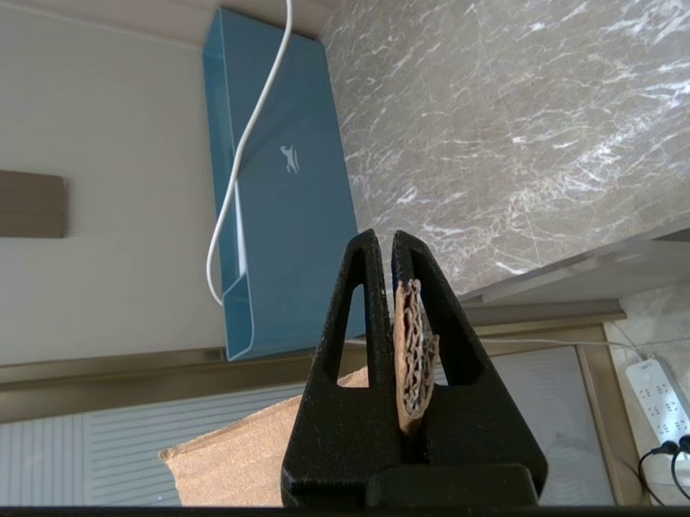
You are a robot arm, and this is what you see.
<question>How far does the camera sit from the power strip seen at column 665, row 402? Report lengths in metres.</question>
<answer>1.132 m.</answer>
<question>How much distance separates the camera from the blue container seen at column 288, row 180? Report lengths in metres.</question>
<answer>0.694 m.</answer>
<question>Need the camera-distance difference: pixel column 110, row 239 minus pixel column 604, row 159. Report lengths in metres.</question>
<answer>0.296 m.</answer>
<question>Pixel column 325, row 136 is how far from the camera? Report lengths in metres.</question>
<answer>0.767 m.</answer>
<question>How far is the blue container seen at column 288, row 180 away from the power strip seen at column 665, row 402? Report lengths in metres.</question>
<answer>1.090 m.</answer>
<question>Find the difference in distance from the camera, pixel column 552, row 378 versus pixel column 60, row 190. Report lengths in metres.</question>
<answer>0.498 m.</answer>
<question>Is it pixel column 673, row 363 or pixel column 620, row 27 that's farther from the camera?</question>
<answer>Pixel column 673, row 363.</answer>
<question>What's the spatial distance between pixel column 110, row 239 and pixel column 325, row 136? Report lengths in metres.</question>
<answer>0.371 m.</answer>
